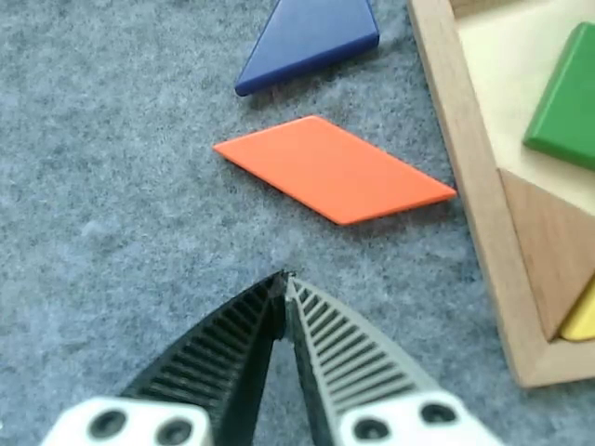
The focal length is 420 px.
### From where this photo was taken, how far away is the tray seen at 465,186? Reply in plain English.
The tray seen at 465,186 lies at roughly 11.8 centimetres from the camera.

### What is the depth value of the dark blue triangle seen at 311,38? Reply in plain English.
The picture puts the dark blue triangle seen at 311,38 at a depth of 12.8 centimetres.

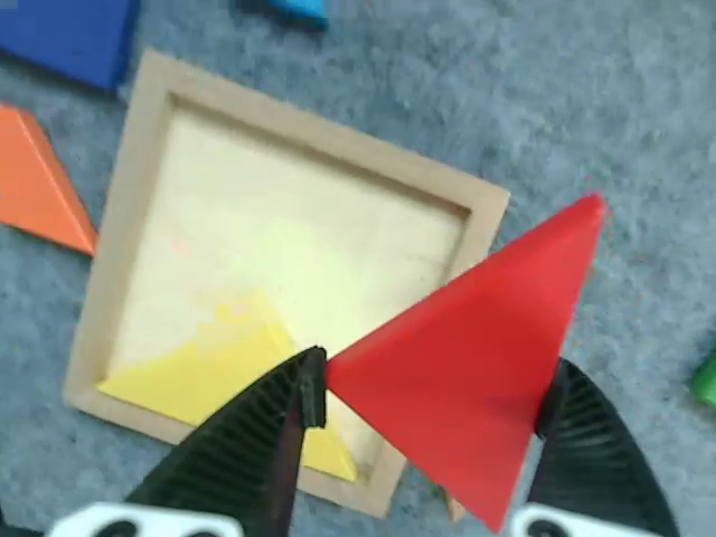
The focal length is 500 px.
### From where this photo was taken, how far away is the tray seen at 124,214? Reply in plain English.
The tray seen at 124,214 lies at roughly 16.4 centimetres from the camera.

### What is the depth value of the point at 436,243? Reply in plain English.
The picture puts the point at 436,243 at a depth of 16.7 centimetres.

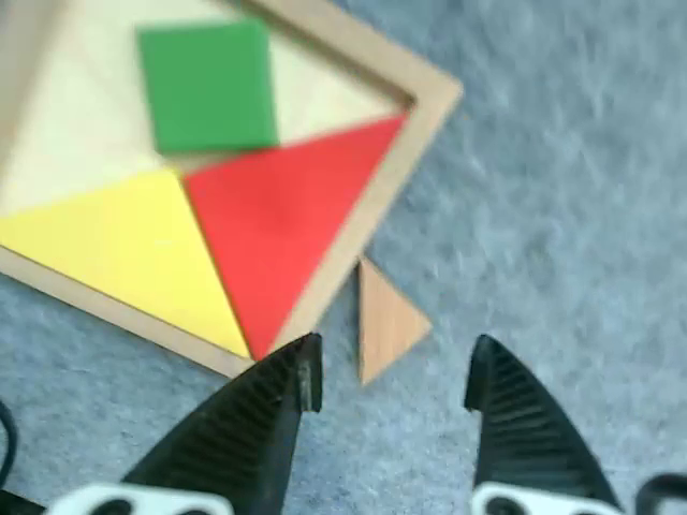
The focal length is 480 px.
### From where this photo was taken, how far away is the small tan triangle seen at 385,320? Reply in plain English.
The small tan triangle seen at 385,320 lies at roughly 16.4 centimetres from the camera.

### What is the depth value of the point at 86,58? Reply in plain English.
The picture puts the point at 86,58 at a depth of 14.1 centimetres.

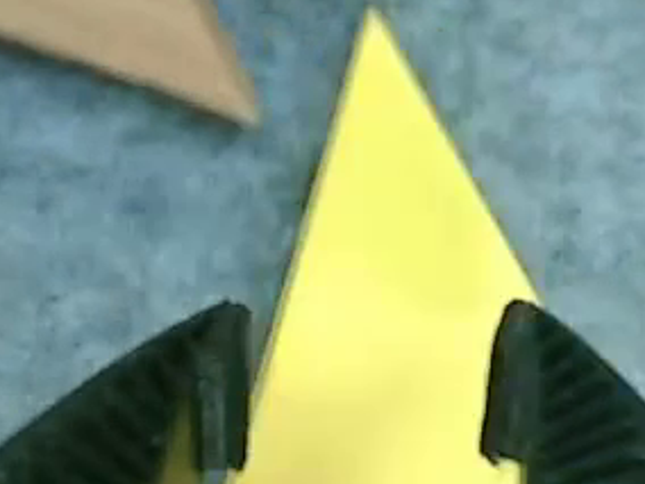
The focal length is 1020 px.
### From where this photo was taken, how far away is the point at 144,132? Reply in plain English.
The point at 144,132 lies at roughly 13.6 centimetres from the camera.

### What is the depth value of the point at 369,48? Reply in plain English.
The picture puts the point at 369,48 at a depth of 13.0 centimetres.

